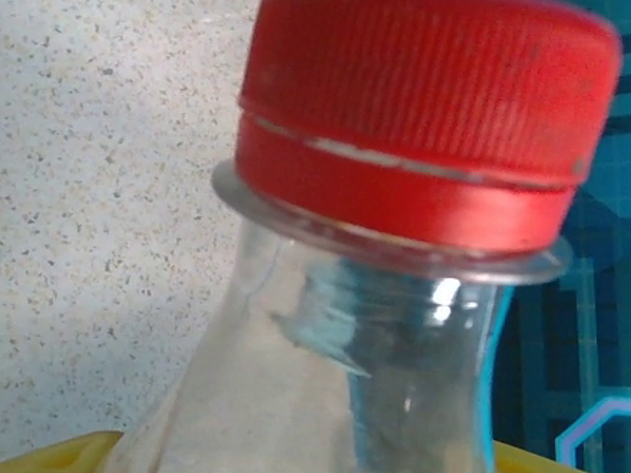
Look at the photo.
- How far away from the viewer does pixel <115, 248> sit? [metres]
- roughly 0.27 metres
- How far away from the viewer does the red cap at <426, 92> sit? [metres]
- roughly 0.06 metres
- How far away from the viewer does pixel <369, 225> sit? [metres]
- roughly 0.06 metres
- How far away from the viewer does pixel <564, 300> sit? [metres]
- roughly 0.61 metres
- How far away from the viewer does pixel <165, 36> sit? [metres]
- roughly 0.32 metres
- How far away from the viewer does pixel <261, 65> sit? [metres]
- roughly 0.07 metres
